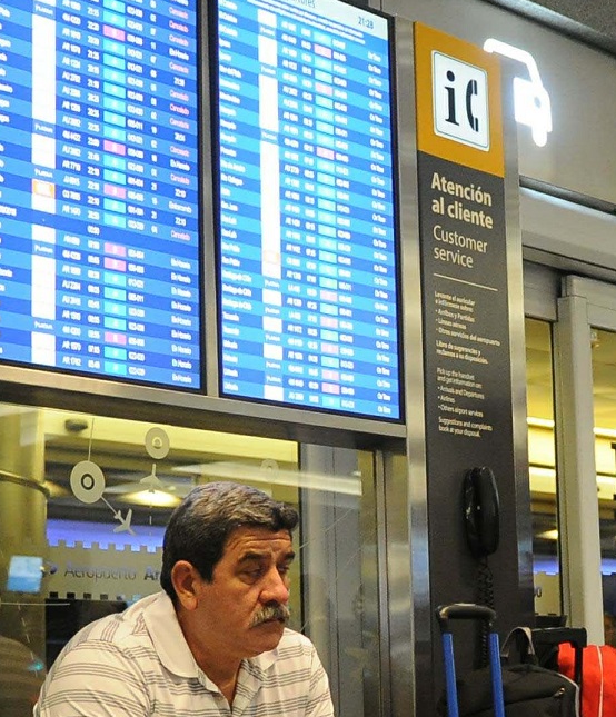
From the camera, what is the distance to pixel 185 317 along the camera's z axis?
3.05 metres

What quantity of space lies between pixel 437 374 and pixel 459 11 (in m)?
1.55

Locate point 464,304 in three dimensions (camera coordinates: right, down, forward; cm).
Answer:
(37, -13, 370)

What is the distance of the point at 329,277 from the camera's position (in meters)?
3.37

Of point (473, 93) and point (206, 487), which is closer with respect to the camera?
point (206, 487)

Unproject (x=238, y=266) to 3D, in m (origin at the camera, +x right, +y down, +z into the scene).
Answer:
(-0.14, -0.18, 3.18)

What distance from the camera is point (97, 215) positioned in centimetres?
293

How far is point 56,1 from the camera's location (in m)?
2.93

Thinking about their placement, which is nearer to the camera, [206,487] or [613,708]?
[206,487]

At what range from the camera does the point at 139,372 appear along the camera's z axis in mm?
2945

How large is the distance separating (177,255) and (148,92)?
320 mm

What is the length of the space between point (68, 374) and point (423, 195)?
1174 mm

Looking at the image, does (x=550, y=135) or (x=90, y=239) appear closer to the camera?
(x=90, y=239)

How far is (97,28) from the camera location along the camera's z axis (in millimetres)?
2995

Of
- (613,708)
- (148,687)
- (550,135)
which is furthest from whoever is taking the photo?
(550,135)

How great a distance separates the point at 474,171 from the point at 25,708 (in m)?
1.71

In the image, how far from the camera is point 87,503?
306 centimetres

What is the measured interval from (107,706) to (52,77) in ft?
3.72

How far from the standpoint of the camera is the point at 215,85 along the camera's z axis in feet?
10.6

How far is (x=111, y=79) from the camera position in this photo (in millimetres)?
3013

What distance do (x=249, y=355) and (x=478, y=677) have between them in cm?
81

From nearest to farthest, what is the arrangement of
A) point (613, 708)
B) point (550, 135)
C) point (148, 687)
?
point (148, 687), point (613, 708), point (550, 135)

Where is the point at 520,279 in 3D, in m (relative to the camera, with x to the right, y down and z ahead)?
(0.52, -0.19, 3.84)
